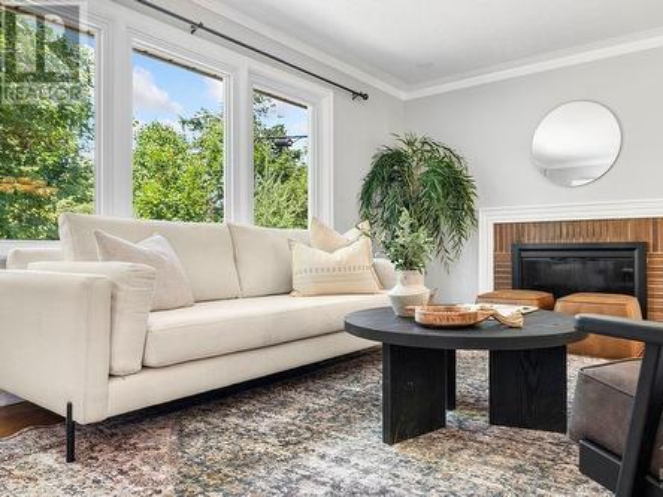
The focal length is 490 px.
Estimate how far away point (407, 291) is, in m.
2.08
